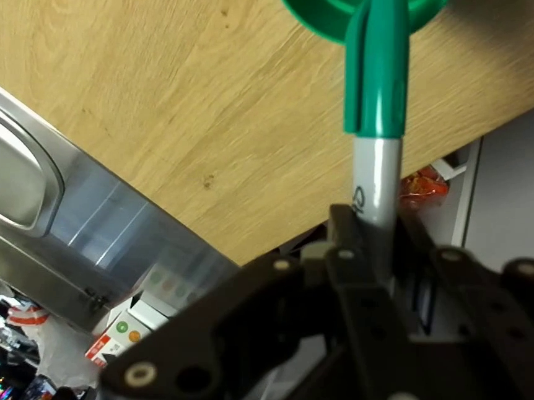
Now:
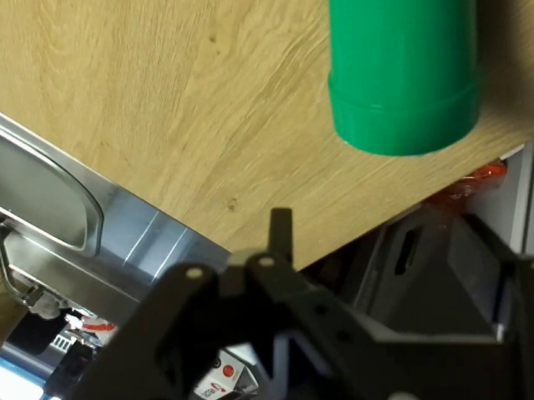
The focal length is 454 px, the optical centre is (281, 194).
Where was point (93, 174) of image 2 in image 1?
[64, 143]
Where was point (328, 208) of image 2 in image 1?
[303, 189]
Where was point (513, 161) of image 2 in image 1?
[455, 181]
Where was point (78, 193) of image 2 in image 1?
[42, 164]
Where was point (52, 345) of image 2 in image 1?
out of view
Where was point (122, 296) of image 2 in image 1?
[62, 282]
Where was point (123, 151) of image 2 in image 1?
[105, 119]
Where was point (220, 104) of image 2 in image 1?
[218, 77]
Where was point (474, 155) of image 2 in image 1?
[444, 142]
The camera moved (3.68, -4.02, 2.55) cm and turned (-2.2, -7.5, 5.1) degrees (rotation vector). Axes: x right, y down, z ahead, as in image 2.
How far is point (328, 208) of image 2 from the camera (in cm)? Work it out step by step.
Same point in image 1: (303, 189)
Lens distortion: small
Corrected for the turn = (303, 189) rotated by (2.2, 7.5, -5.1) degrees = (362, 167)
Parallax in y = 167 - 208 = -41 px
Pixels from centre = 167 - 194 = -27 px
Depth = (focal length * move down - pixels from centre * move ahead) / parallax = (454 * (-4.02) - (-27) * 2.55) / (-41) = (-1825.08 - (-68.85)) / (-41) = -1756.23 / (-41) = 42.8 cm
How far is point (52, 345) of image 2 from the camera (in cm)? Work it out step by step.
Same point in image 1: out of view, so can't triangulate
Estimated depth: about 427.5 cm
